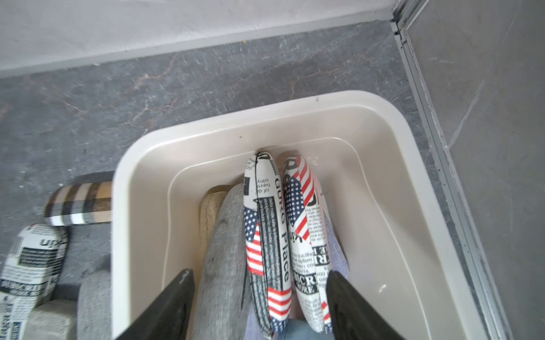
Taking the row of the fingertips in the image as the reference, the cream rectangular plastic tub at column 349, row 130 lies above it.
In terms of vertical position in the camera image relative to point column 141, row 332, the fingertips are further up.
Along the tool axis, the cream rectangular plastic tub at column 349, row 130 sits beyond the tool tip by 11.2 centimeters.
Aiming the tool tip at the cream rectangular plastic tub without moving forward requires 7.9 centimeters to the right and 4.0 centimeters up.
